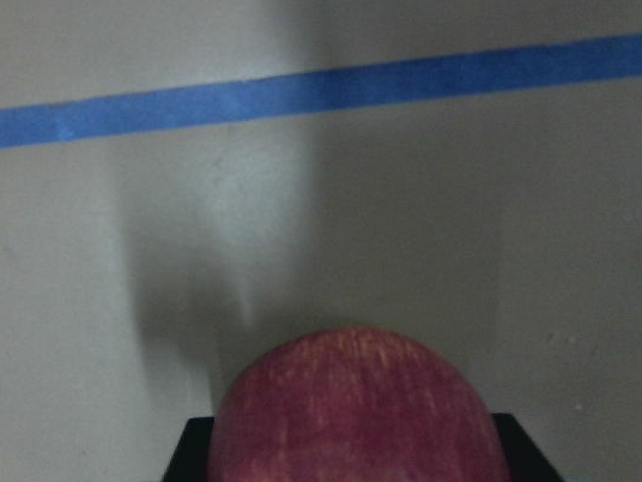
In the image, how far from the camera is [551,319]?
161 millimetres

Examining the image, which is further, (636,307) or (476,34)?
(636,307)

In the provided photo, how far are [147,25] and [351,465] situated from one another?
0.373 feet

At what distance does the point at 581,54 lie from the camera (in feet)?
0.460

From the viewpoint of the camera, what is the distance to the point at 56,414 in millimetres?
168

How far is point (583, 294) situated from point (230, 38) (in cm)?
11.9

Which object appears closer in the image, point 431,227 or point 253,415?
point 253,415

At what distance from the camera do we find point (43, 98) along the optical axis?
14.2cm

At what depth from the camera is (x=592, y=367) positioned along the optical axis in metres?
0.165

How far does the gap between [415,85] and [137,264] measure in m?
0.090

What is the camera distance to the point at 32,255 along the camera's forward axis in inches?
6.05

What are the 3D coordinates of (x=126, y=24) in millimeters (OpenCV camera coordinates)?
(-49, -54, 138)

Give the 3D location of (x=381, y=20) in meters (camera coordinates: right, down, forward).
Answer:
(0.015, -0.055, 0.138)

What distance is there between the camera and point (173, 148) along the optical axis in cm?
14.6

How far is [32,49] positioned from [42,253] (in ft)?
0.179

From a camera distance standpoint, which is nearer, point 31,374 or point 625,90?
point 625,90

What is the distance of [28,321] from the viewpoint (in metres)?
0.159

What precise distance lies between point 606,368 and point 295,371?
9.6cm

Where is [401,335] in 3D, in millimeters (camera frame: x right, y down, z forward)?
(22, 26, 154)

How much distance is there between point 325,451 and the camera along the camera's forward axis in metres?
0.115

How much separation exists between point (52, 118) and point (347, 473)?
0.114 m
